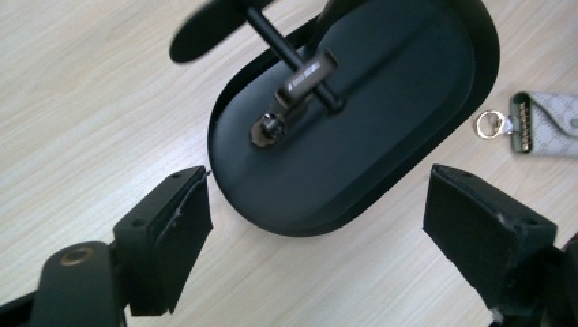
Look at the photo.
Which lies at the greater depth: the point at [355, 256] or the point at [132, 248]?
The point at [355, 256]
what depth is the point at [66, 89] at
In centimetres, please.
24.0 cm
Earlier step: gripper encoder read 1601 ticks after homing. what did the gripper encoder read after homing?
It read 1601 ticks after homing.
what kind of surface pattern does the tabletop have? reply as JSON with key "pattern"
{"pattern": "light wood grain"}
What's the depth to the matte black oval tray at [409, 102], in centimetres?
28.6 cm
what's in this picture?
A robot gripper's view of a black oval tray with a rod and clamp-like part over it, next to a small patterned pouch on a pale wood surface.
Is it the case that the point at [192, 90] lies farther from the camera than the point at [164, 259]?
Yes
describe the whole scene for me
A black oval tray with a raised rim sits on a light wood-grain surface, with a dark rod and a clamp-like fitting over it. To the right is a small light grey patterned pouch with a gold-coloured ring. Dark gripper fingers come in from the lower left and lower right.
